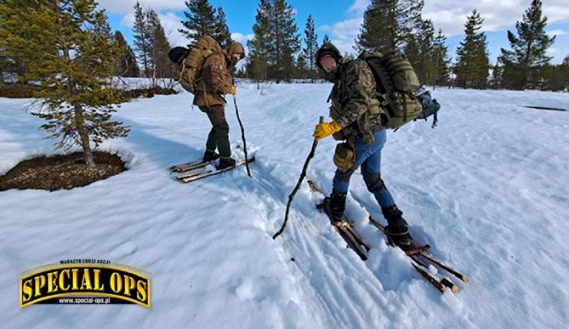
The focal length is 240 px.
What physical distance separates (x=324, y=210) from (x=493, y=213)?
220 centimetres

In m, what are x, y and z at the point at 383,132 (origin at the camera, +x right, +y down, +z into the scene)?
(1.10, -0.35, 2.69)

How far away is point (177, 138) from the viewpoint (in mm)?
7367

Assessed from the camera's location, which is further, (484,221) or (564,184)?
(564,184)

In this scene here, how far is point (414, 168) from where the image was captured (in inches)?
186

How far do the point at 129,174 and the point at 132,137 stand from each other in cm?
300

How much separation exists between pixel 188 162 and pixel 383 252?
4251 mm

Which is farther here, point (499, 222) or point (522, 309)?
point (499, 222)

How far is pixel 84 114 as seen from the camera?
4.77 m

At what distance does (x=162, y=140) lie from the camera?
707cm

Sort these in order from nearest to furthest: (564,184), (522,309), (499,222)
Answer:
(522,309), (499,222), (564,184)

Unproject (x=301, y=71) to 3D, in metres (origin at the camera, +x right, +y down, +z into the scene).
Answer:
(2.89, -16.07, 42.03)

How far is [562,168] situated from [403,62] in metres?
3.98

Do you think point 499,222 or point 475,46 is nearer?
point 499,222

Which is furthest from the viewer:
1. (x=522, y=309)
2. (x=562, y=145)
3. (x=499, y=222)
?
(x=562, y=145)

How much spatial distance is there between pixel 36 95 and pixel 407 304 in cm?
616

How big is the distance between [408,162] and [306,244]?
3.26 meters

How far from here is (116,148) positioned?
246 inches

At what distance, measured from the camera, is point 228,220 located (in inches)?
125

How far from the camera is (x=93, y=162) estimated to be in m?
5.31

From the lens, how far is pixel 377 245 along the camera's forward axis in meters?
2.81

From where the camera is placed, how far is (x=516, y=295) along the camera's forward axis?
7.03ft

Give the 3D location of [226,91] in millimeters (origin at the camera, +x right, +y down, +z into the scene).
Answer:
(-1088, -1369, 4535)
